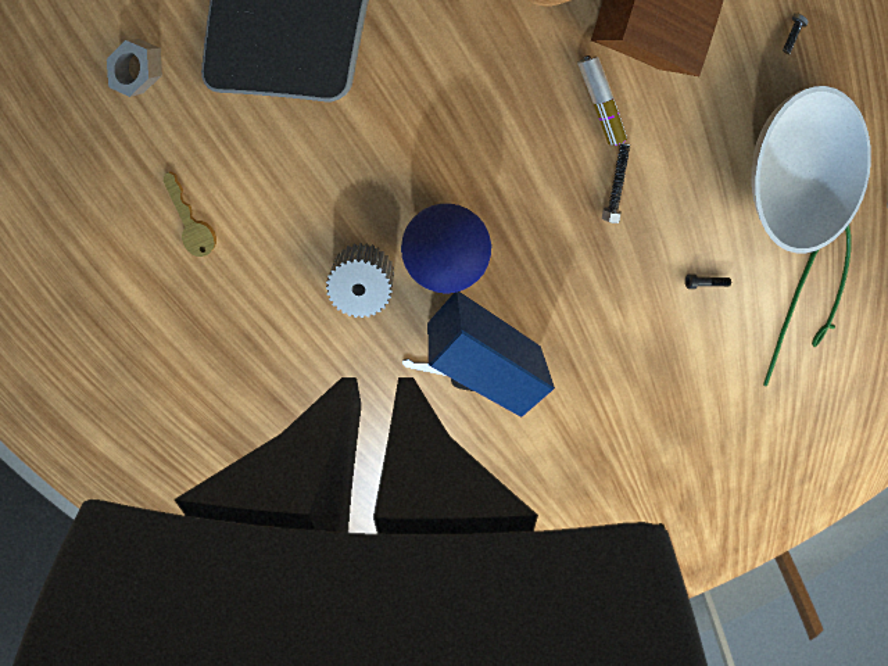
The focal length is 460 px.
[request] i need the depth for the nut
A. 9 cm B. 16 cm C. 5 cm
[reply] B. 16 cm
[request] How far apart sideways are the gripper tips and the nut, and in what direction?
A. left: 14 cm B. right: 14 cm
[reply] A. left: 14 cm
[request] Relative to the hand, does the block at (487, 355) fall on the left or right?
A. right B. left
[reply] A. right
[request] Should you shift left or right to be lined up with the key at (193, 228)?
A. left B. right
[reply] A. left
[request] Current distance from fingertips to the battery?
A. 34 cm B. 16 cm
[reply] B. 16 cm
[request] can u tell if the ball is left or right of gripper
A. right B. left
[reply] A. right
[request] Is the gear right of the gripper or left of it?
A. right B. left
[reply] B. left
